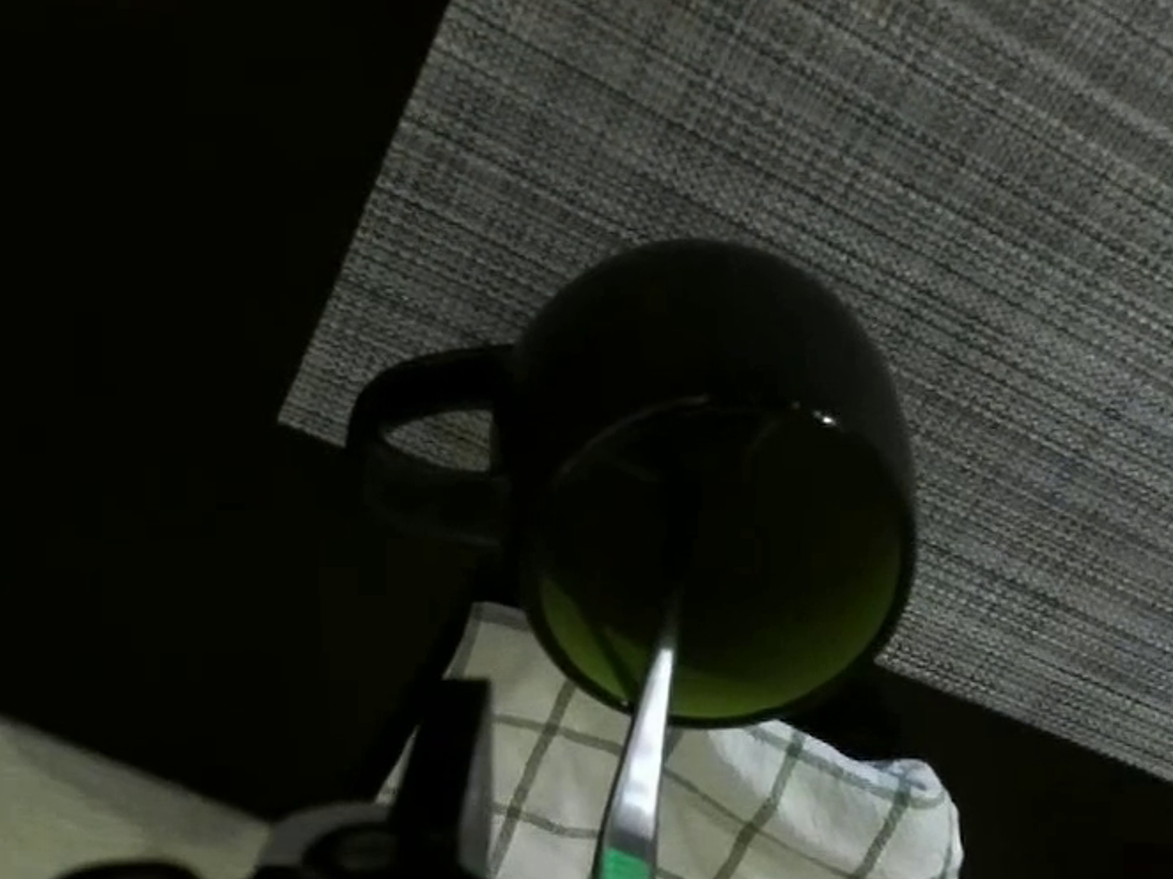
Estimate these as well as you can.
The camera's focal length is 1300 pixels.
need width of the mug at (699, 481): About 9.7 cm.
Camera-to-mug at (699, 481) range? About 28.4 cm.
